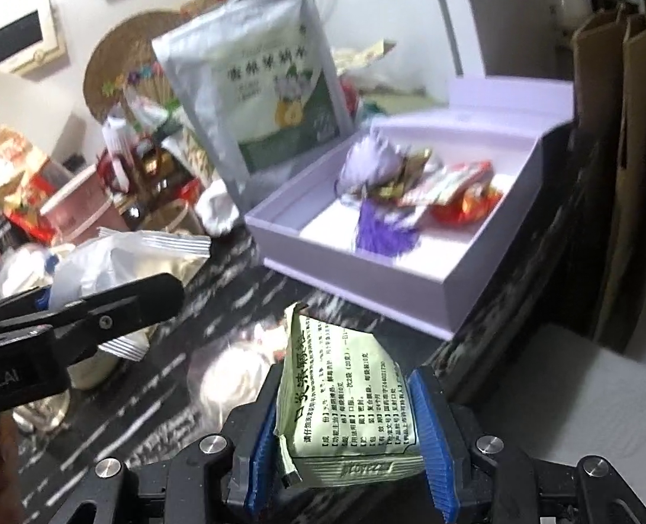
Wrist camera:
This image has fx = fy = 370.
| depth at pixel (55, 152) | 0.581 m |
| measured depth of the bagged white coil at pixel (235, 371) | 0.264 m |
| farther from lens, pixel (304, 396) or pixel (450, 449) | pixel (304, 396) |
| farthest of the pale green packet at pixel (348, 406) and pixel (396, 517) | pixel (396, 517) |
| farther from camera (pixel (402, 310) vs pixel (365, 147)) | pixel (365, 147) |
